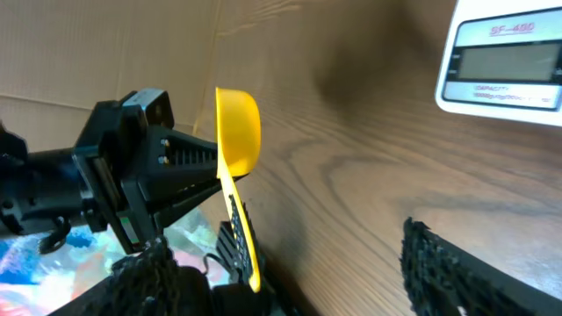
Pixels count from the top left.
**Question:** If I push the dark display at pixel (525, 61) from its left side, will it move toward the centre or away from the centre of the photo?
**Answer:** Away from the centre.

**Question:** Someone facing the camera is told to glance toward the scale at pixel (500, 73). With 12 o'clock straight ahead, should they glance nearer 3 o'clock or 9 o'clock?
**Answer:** 9 o'clock.

